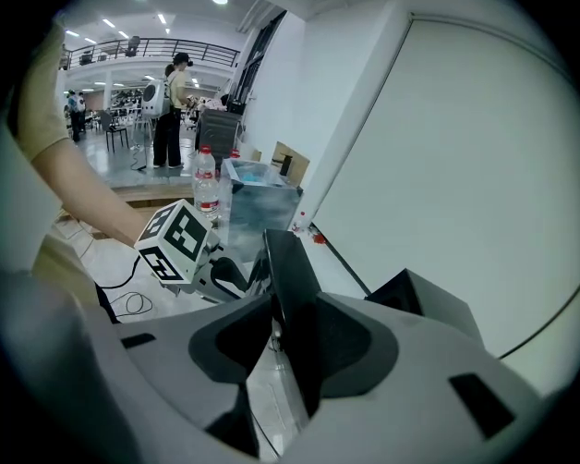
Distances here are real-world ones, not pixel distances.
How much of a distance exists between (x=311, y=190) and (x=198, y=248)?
0.986 m

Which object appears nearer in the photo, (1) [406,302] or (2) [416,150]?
(1) [406,302]

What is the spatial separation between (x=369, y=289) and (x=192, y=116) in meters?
6.445

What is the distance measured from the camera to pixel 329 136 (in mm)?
788

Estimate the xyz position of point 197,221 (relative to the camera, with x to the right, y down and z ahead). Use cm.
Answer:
(-12.6, -1.4, 17.1)

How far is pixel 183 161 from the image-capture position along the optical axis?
1.831 metres

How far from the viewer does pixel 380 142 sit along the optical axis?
713mm

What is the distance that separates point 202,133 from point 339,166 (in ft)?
5.763

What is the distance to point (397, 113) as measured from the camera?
56.5 cm

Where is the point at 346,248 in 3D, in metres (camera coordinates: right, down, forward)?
(0.443, 0.128, 1.040)

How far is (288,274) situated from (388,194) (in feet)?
2.993

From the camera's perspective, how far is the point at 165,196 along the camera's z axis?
4.081ft

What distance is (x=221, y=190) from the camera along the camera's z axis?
1.096m

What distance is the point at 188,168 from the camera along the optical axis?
1.743m

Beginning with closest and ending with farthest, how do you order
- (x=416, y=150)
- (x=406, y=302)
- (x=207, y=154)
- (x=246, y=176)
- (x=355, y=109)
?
(x=406, y=302) < (x=416, y=150) < (x=355, y=109) < (x=246, y=176) < (x=207, y=154)

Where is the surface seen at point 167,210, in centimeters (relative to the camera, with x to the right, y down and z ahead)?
(-16.3, -2.7, 15.1)

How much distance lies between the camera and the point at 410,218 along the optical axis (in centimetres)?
64.9

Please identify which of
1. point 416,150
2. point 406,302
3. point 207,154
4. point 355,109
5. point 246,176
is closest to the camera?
point 406,302

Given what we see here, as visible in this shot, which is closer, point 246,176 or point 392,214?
point 392,214

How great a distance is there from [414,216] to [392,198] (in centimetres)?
16.9

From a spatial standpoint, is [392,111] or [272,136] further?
[272,136]

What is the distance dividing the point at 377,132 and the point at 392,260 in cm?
84.6

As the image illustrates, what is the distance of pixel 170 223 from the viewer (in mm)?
132
